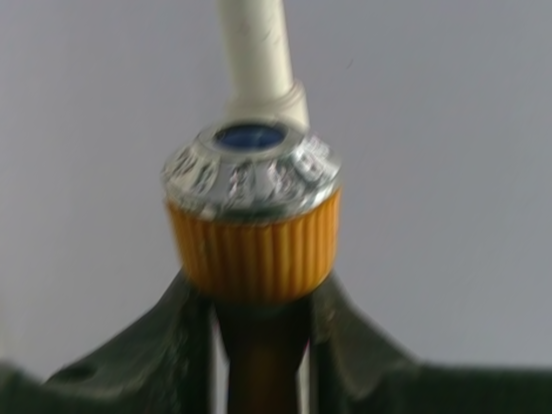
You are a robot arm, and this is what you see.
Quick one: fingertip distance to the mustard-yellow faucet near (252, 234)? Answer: ~0.054 m
